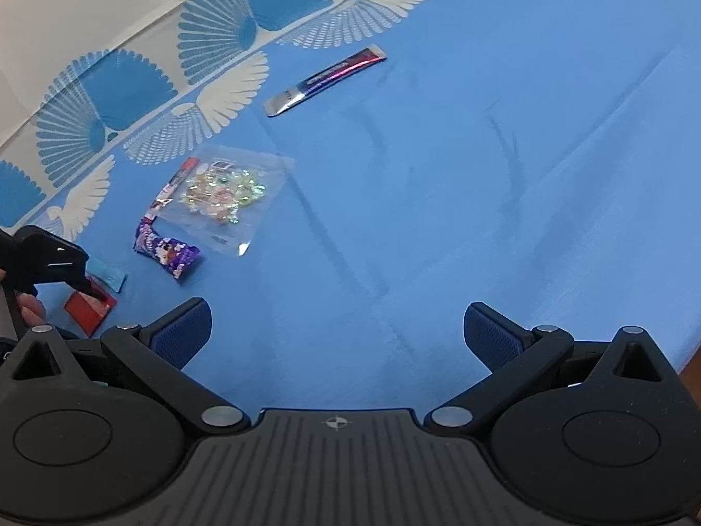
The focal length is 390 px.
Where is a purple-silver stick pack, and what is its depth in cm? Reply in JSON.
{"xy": [326, 81], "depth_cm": 45.7}
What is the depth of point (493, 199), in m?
0.280
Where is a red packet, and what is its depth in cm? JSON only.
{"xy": [91, 306], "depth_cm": 36.8}
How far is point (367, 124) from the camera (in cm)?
38.5
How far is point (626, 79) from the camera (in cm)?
28.7
